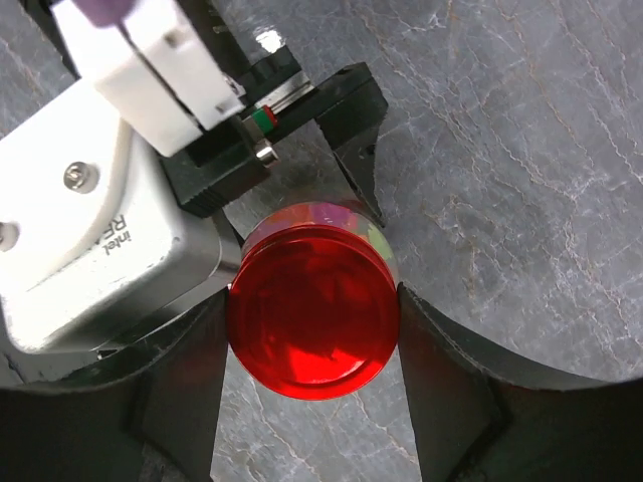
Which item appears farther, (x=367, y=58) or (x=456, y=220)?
(x=456, y=220)

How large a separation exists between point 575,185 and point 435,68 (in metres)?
0.119

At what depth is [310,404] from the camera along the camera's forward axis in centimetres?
29.6

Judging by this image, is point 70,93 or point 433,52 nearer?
point 70,93

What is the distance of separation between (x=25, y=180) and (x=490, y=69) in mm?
248

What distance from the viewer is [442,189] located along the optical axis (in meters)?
0.256

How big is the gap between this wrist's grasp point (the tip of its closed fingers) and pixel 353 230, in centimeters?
2.9

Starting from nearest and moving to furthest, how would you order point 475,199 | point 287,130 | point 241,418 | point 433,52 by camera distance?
point 287,130 < point 433,52 < point 475,199 < point 241,418

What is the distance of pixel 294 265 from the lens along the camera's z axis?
0.133 meters

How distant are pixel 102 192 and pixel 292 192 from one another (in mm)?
191

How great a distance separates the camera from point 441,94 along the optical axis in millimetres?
242

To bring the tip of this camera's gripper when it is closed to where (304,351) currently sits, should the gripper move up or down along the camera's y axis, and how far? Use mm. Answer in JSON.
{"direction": "down", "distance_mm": 18}

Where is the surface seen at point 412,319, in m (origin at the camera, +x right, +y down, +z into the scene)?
(0.028, 0.024, 0.121)

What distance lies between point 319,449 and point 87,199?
11.62 inches

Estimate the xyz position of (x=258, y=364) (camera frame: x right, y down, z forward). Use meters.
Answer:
(-0.022, 0.044, 0.140)

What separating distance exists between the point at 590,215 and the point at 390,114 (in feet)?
0.492

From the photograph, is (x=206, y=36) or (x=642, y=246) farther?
(x=642, y=246)

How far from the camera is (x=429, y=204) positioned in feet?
0.847

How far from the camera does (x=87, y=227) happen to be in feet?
0.223

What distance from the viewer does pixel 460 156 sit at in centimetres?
25.0

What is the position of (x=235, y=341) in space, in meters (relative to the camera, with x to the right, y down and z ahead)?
(-0.030, 0.035, 0.139)

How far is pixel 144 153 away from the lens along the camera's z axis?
7.1cm

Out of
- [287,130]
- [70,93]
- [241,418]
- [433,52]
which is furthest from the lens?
[241,418]

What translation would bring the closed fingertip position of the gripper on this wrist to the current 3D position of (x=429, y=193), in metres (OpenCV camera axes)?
(0.074, -0.052, 0.107)

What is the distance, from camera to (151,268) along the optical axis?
6.8 cm

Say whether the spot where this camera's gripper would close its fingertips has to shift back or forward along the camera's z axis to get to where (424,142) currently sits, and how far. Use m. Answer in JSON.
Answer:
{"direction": "forward", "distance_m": 0.100}

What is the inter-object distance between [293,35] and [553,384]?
0.232 metres
